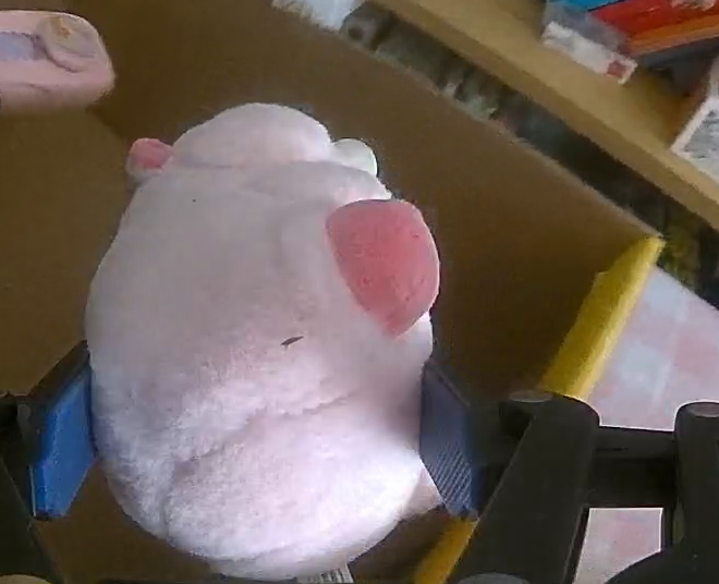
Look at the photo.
(1) Judging by depth only, is point <90, 228> nearer to the viewer than the pink plush pig at <270, 335>?
Solution: No.
(2) What's the depth to point <577, 171> (cm)?
Solution: Around 49.0 centimeters.
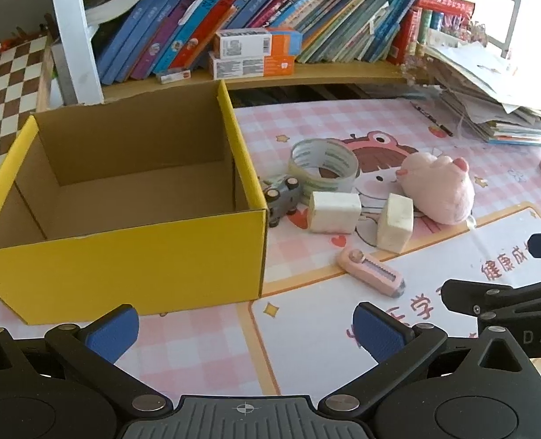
(3) Judging by depth only, is the knife at <371, 272> nearer to the viewer than the empty yellow cardboard box at <122, 271>?
Solution: No.
(4) What's the depth to the chessboard at <7, 107> (cm)?
Solution: Around 35.0 centimeters.
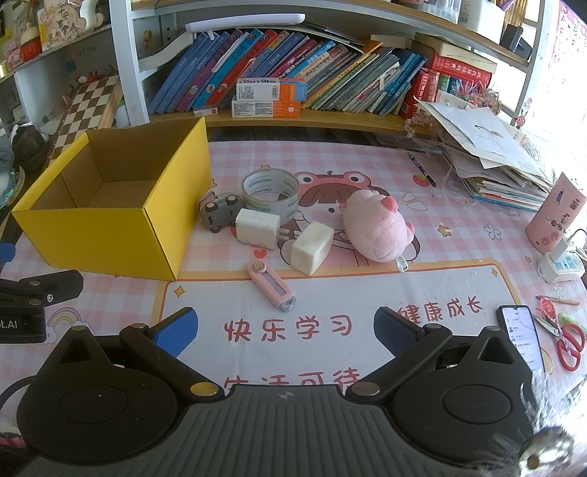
(5) Judging by depth only, is the bookshelf at <294, 66> nearer to the viewer than the pink plush pig at <378, 228>?
Solution: No.
(6) What's the depth to the grey toy car at <220, 212> (cm)?
Solution: Around 35.5 centimeters.
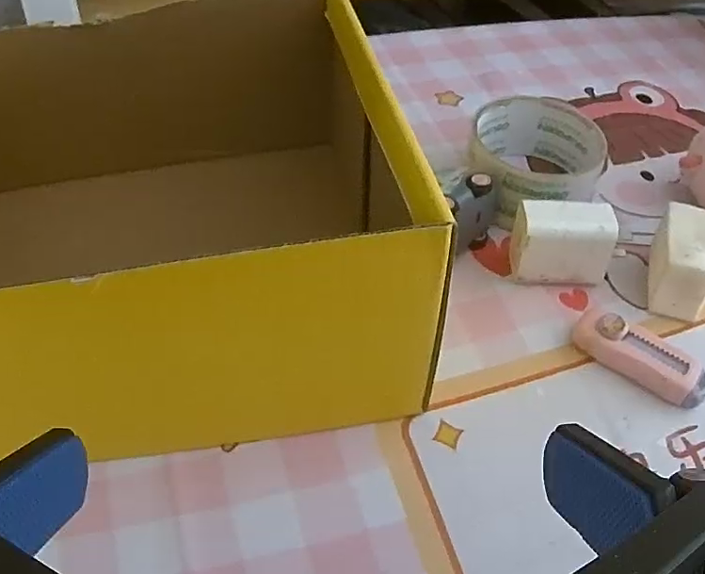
(7) Judging by depth only, is point <500, 81> nearer to the viewer than the open yellow cardboard box at <147, 349>?
Solution: No.
(8) What's the depth to point <11, 144> (cm)?
Solution: Around 40.0 centimeters.
